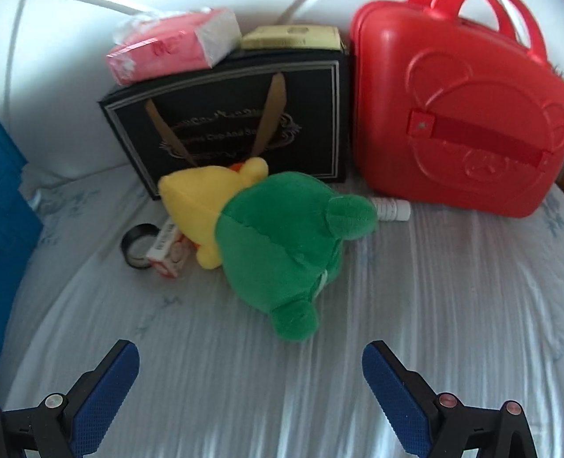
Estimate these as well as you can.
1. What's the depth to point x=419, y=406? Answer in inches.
Somewhere near 2.4 inches.
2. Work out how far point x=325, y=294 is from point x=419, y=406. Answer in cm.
~20.0 centimetres
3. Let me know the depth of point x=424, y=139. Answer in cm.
Point x=424, y=139 sits about 23.8 centimetres away.
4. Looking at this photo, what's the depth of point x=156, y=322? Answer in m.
I'd estimate 0.255 metres.
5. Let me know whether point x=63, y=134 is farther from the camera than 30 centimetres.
Yes.
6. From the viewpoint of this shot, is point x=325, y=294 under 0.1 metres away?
No.
